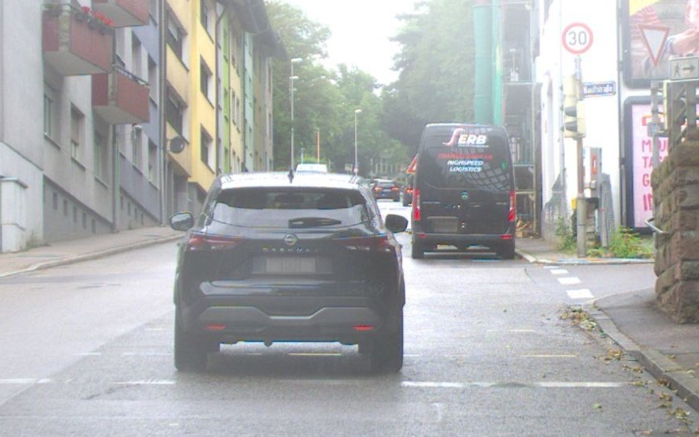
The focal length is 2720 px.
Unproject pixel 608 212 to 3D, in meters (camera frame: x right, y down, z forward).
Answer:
(5.04, -0.11, 52.65)

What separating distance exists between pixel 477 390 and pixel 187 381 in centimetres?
215

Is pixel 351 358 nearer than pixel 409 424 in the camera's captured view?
No

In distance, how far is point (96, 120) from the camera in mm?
69103

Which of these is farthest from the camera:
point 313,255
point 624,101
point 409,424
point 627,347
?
point 624,101

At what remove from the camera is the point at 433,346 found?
2482 centimetres

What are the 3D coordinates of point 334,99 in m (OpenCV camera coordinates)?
(-0.11, -0.90, 20.74)

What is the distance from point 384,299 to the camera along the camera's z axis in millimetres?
20568

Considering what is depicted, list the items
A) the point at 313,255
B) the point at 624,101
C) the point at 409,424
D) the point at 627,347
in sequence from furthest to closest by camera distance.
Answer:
1. the point at 624,101
2. the point at 627,347
3. the point at 313,255
4. the point at 409,424

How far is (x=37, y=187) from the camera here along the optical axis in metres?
57.9

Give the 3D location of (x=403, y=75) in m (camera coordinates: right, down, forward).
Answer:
(0.41, -1.08, 20.63)

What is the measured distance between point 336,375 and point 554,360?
3.13 m

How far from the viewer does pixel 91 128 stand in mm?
68474

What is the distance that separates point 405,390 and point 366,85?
7.96 feet

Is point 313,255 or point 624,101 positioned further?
point 624,101

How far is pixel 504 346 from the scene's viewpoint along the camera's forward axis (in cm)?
2477

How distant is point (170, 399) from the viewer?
18539 mm

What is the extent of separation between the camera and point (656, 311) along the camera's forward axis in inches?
1162

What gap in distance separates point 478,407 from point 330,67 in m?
3.47

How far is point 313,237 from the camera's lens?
810 inches

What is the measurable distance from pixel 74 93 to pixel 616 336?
4179 cm

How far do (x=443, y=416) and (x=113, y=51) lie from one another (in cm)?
4837
